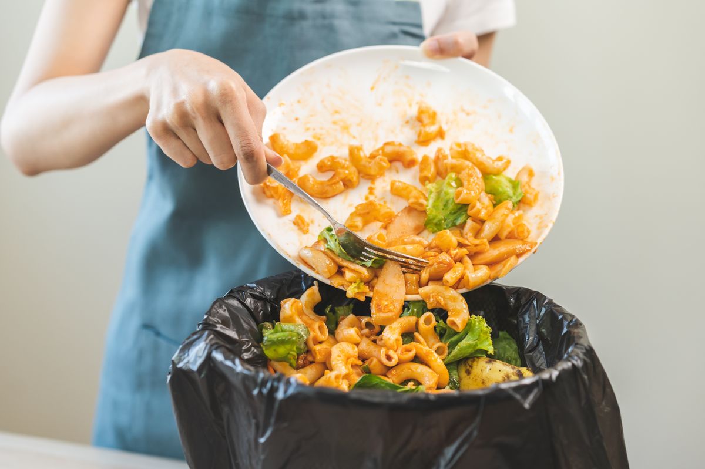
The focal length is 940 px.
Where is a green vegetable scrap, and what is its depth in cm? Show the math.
Location: (383, 384)
Edges: (356, 383), (423, 390)
Apparent span = √((423 - 356)² + (390 - 383)²) = 67 px
Physical span ≈ 4.7 cm
Distance from the camera = focal length × physical span / apparent span = 940 × 4.7 / 67 = 65.9 cm
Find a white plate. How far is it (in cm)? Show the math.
Location: (385, 116)
Edges: (238, 169), (546, 122)
Apparent span = √((546 - 238)² + (169 - 122)²) = 312 px
Physical span ≈ 27.6 cm
Distance from the camera = focal length × physical span / apparent span = 940 × 27.6 / 312 = 83.2 cm
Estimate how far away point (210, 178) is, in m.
0.894
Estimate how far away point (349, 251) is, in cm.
73.8
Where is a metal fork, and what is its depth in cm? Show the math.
Location: (349, 236)
Edges: (267, 172), (418, 271)
Apparent span = √((418 - 267)² + (271 - 172)²) = 181 px
Physical span ≈ 14.1 cm
Distance from the camera = focal length × physical span / apparent span = 940 × 14.1 / 181 = 73.2 cm
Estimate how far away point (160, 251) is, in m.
0.909
